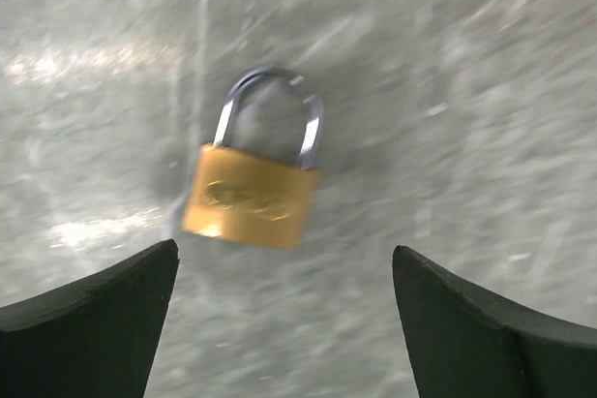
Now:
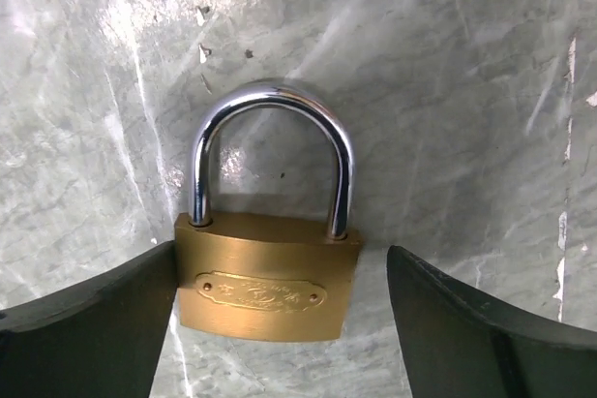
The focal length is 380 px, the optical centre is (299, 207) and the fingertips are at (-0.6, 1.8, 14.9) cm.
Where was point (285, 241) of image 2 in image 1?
[273, 163]
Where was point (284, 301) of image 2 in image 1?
[264, 210]
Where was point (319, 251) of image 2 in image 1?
[293, 173]
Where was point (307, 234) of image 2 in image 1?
[284, 164]
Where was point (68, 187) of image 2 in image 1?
[123, 113]
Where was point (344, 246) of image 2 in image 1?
[309, 173]
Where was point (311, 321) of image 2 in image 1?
[279, 230]
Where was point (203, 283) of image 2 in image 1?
[211, 190]
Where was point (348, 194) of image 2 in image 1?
[314, 143]
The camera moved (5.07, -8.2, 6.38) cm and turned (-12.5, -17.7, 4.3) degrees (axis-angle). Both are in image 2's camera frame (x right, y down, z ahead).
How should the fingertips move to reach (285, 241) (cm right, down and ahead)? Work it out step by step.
Match in image 1: (273, 163)
Lens distortion: small
Corrected for the turn = (273, 163) rotated by (12.5, 17.7, -4.3) degrees = (387, 70)
Disparity in y = 70 - 241 = -171 px
Pixels from centre = 70 - 207 = -137 px
Depth = (focal length * move down - pixels from centre * move ahead) / disparity = (380 * (-8.2) - (-137) * 6.38) / (-171) = (-3116 - (-874.06)) / (-171) = -2241.94 / (-171) = 13.1 cm
Right of the camera = (x - centre x) * depth / focal length = (285 - 299) * 13.1 / 380 = -0.5 cm
Down from the camera = (y - centre y) * depth / focal length = (241 - 207) * 13.1 / 380 = 1.2 cm
Offset = (right, down, depth) - fingertips = (-0.5, 1.2, 13.1) - (-0.6, 1.8, 14.9) = (0.1, -0.6, -1.8) cm
Between the fingers? maybe
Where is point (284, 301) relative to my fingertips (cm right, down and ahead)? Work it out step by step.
Match in image 1: (264, 210)
Lens distortion: small
Corrected for the turn = (264, 210) rotated by (12.5, 17.7, -4.3) degrees = (381, 123)
Disparity in y = 123 - 301 = -178 px
Pixels from centre = 123 - 207 = -84 px
Depth = (focal length * move down - pixels from centre * move ahead) / disparity = (380 * (-8.2) - (-84) * 6.38) / (-178) = (-3116 - (-535.92)) / (-178) = -2580.08 / (-178) = 14.5 cm
Right of the camera = (x - centre x) * depth / focal length = (284 - 299) * 14.5 / 380 = -0.6 cm
Down from the camera = (y - centre y) * depth / focal length = (301 - 207) * 14.5 / 380 = 3.6 cm
Offset = (right, down, depth) - fingertips = (-0.6, 3.6, 14.5) - (-0.6, 1.8, 14.9) = (0.0, 1.8, -0.4) cm
Between the fingers? yes
